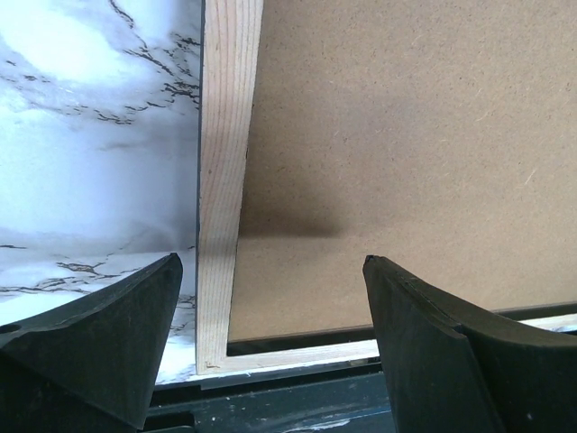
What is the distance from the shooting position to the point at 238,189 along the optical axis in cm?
13.4

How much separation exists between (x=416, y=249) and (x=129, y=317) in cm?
14.6

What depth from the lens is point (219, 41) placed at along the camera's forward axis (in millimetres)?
104

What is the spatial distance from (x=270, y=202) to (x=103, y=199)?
66 millimetres

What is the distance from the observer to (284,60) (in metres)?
0.119

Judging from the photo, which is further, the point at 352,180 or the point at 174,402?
the point at 174,402

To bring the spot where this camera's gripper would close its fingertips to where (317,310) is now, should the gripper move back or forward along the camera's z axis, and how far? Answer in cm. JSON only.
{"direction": "forward", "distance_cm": 5.0}

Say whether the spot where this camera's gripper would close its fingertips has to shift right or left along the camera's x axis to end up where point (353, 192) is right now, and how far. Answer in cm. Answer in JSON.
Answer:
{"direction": "right", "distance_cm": 3.4}

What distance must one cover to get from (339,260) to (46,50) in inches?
5.61

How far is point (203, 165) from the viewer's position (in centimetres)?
12.5

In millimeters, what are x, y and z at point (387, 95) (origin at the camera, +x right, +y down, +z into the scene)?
(37, -48, 135)

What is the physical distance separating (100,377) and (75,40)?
9.6 cm

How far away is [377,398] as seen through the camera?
1.022ft

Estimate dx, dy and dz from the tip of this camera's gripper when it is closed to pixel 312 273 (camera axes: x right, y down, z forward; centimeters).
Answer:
(1.7, 0.8, 3.1)

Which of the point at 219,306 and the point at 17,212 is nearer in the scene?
the point at 17,212

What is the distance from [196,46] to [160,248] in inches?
3.39

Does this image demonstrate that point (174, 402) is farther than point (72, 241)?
Yes

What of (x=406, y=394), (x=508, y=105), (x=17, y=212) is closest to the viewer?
(x=406, y=394)

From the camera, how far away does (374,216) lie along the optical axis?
0.169 m

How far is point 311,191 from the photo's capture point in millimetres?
151

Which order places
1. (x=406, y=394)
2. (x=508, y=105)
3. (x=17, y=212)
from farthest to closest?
(x=508, y=105), (x=17, y=212), (x=406, y=394)

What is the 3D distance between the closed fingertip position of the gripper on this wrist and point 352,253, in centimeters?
4.8

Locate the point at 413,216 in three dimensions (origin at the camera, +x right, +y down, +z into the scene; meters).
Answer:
(0.061, -0.002, 0.175)

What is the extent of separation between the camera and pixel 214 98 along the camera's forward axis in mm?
113

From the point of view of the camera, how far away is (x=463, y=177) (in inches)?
6.66

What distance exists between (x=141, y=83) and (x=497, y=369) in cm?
12.4

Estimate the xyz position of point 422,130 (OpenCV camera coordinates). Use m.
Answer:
(0.056, -0.038, 0.148)
